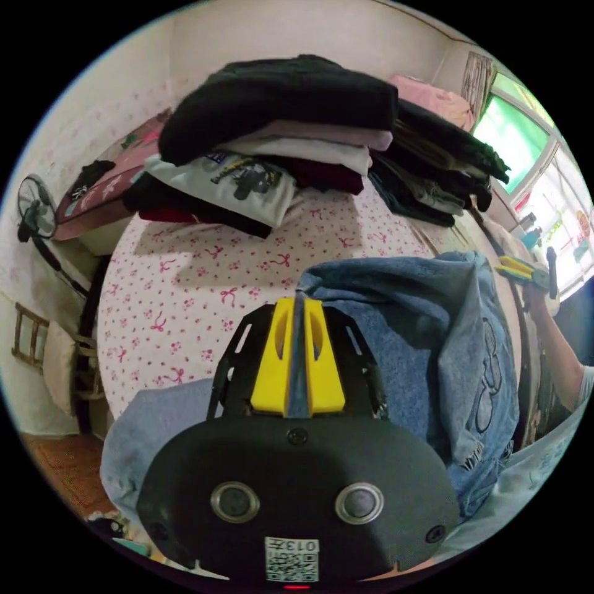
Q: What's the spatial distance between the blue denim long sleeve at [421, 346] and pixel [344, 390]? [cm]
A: Roughly 22.1cm.
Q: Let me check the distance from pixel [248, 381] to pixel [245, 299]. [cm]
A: Roughly 17.3cm.
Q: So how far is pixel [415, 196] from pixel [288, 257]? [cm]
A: Roughly 34.8cm.
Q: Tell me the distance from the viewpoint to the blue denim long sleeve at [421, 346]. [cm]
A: Roughly 21.3cm.
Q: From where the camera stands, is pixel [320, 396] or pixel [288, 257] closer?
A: Pixel [320, 396].
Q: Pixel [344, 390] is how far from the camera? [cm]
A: Roughly 6.5cm.
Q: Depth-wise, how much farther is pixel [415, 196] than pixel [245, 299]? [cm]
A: Roughly 8.2cm.
